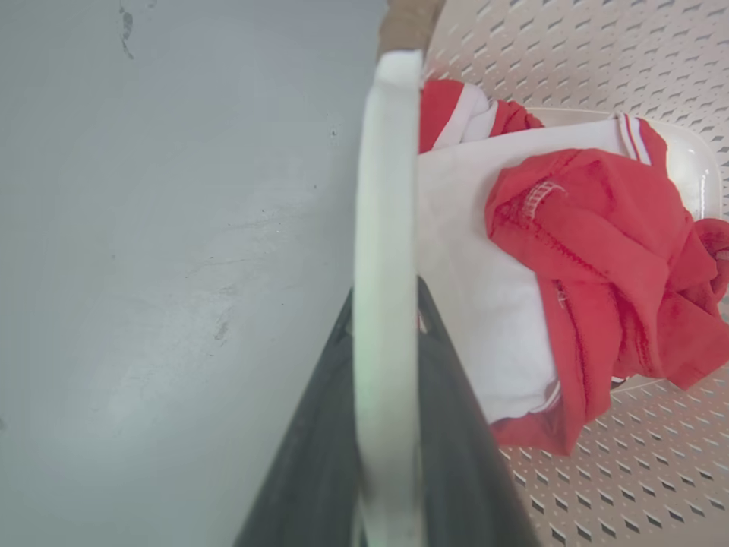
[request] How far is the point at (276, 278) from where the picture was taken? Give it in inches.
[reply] The camera is 14.8 in from the point at (276, 278).
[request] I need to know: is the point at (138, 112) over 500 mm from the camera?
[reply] No.
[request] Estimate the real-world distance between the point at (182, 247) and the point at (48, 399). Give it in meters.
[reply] Around 0.208 m.
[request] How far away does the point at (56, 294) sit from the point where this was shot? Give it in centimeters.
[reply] 37.4 cm, roughly.
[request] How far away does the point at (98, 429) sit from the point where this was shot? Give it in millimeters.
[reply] Maybe 396 mm.
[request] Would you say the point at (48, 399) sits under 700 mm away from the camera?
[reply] Yes.
